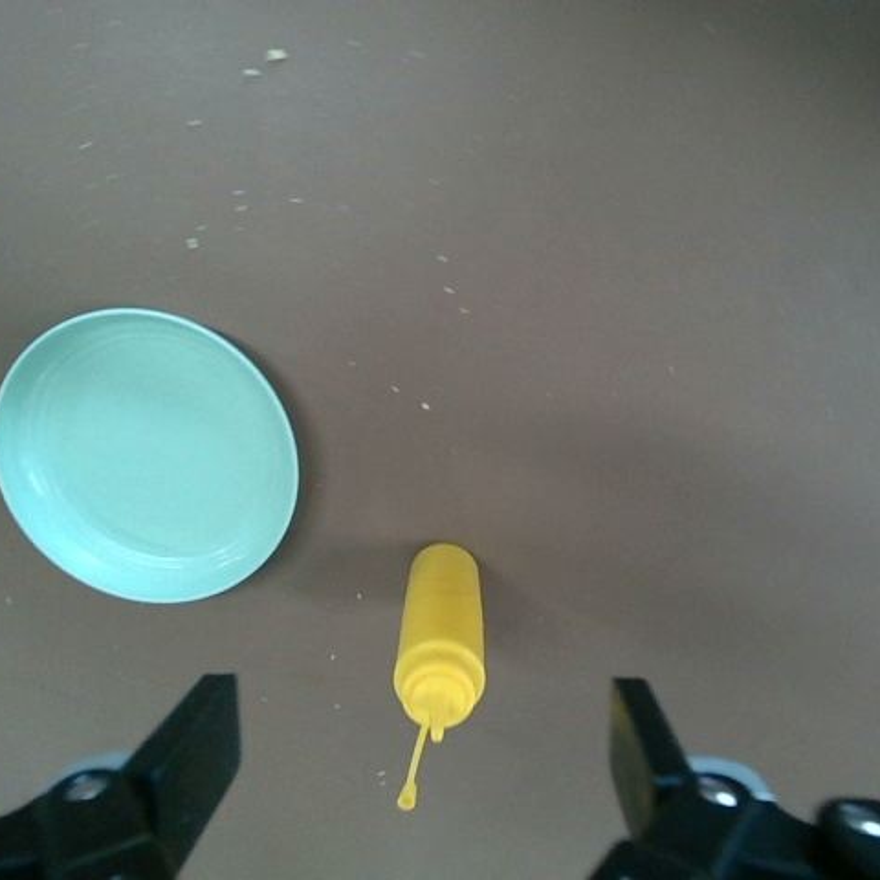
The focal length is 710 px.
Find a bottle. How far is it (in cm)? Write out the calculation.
Position in the image: (439, 642)
Edge pixels: (392, 677), (484, 673)
Size in pixels = √((484 − 392)² + (677 − 673)²) = 92 px
True size ≈ 4.8 cm
Distance from the camera = focal length × true size ÷ size in pixels = 710 × 4.8 ÷ 92 = 37.0 cm
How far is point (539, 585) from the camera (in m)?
0.507
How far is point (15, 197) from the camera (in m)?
0.439
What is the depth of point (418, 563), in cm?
48.1
